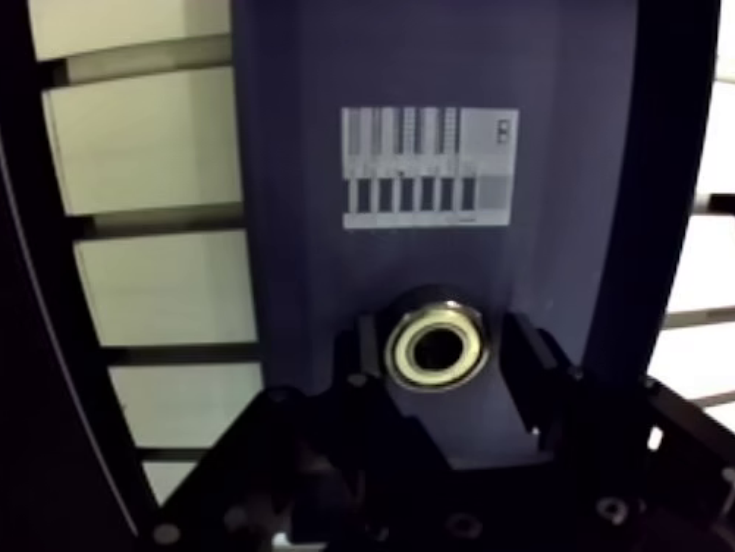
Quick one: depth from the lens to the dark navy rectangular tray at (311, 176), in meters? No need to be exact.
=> Approximately 0.15 m.
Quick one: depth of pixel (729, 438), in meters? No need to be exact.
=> Approximately 0.11 m.
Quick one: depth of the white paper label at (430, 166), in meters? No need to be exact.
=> Approximately 0.16 m.
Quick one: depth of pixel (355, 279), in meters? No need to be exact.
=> Approximately 0.17 m.
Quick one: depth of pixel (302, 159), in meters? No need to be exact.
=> Approximately 0.15 m.
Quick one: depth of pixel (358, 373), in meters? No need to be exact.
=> Approximately 0.14 m.
